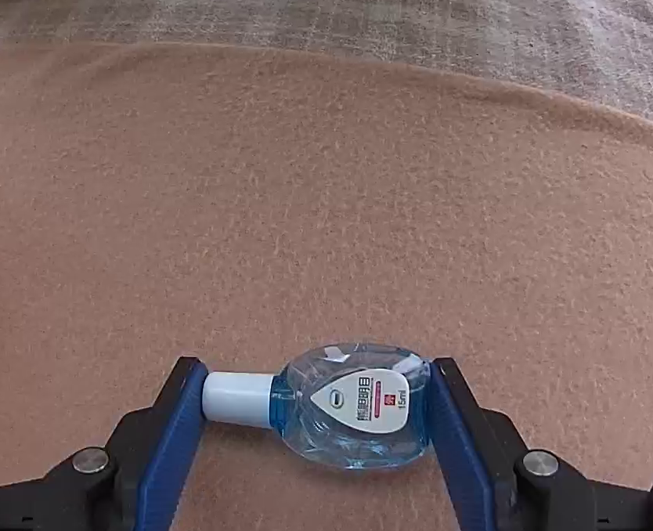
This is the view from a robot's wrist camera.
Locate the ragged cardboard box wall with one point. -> ragged cardboard box wall not found
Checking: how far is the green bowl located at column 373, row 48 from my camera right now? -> green bowl not visible
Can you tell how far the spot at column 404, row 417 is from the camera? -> ~11 centimetres
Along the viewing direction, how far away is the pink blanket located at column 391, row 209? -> ~16 centimetres
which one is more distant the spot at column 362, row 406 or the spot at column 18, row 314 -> the spot at column 18, row 314
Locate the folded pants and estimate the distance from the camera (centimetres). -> folded pants not visible
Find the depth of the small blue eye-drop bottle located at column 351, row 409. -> ~11 centimetres
